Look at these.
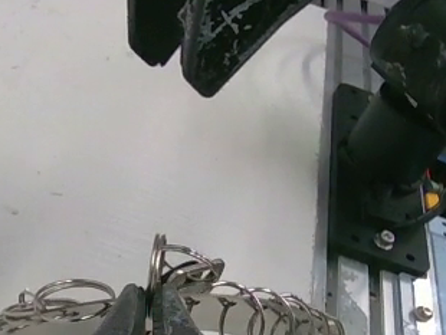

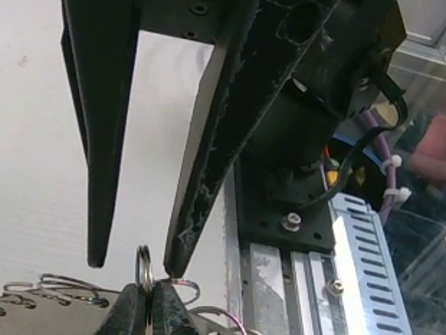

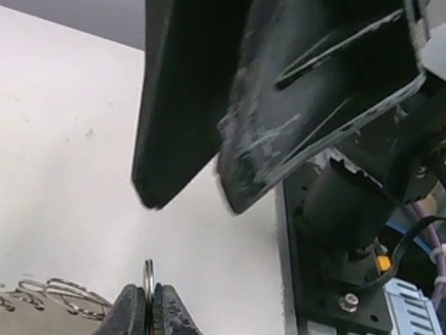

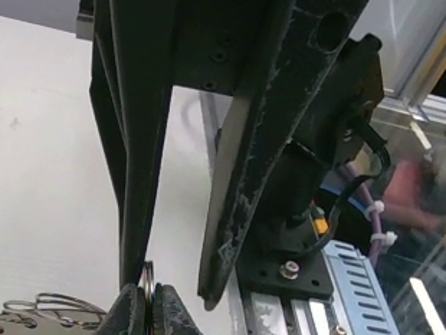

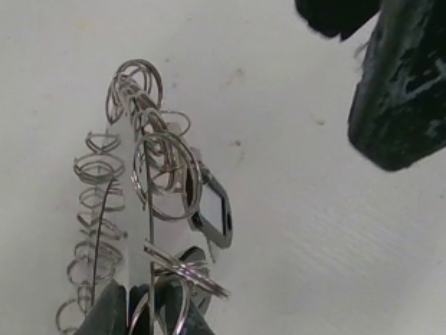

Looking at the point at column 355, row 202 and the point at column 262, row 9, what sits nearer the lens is the point at column 355, row 202.
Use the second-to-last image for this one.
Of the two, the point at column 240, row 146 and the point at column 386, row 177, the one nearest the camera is the point at column 240, row 146.
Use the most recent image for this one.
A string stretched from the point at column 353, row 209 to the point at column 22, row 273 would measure sixteen centimetres.
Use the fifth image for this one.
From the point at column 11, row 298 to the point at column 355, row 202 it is seventeen centimetres.
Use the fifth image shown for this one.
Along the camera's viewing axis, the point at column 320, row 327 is twenty-five centimetres out.
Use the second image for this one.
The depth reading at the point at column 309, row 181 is forty-four centimetres.
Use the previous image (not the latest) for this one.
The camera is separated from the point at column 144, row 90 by fourteen centimetres.
